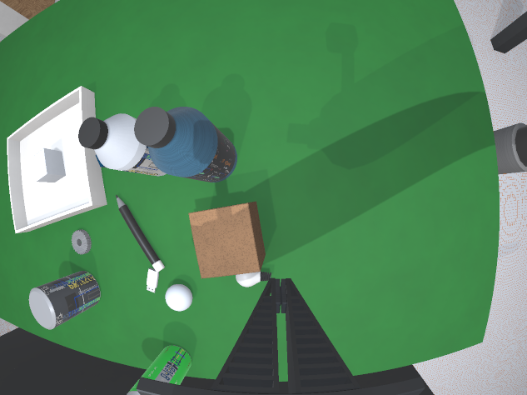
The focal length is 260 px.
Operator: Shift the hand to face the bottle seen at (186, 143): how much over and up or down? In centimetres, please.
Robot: 7.4 left; 5.5 up
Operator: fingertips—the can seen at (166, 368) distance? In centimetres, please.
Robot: 29.5
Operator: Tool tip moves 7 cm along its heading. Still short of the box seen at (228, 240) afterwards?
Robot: yep
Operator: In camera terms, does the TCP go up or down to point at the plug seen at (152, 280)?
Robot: down
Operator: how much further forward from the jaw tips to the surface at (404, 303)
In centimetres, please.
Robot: 14.4
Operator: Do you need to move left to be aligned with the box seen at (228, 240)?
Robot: yep
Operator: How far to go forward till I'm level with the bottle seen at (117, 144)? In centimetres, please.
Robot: 12.6
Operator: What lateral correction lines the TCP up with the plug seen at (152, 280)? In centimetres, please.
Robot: 18.0 left
